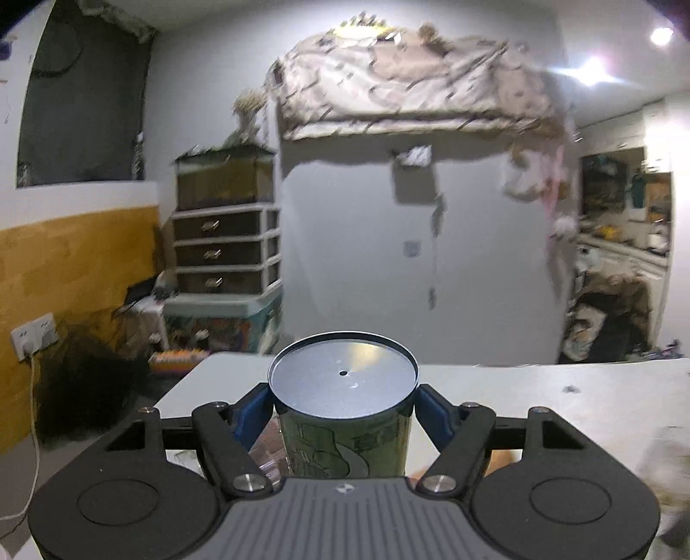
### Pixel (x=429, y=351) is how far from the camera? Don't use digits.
One hundred eighteen centimetres.

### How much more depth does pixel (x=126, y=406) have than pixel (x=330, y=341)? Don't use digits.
Fifty-three centimetres.

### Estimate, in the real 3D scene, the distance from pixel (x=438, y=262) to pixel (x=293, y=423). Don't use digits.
One hundred five centimetres.

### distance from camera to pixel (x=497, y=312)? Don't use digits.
One hundred ten centimetres.

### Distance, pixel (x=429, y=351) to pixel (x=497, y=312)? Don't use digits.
Thirty centimetres.

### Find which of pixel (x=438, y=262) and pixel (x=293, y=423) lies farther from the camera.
Pixel (x=438, y=262).

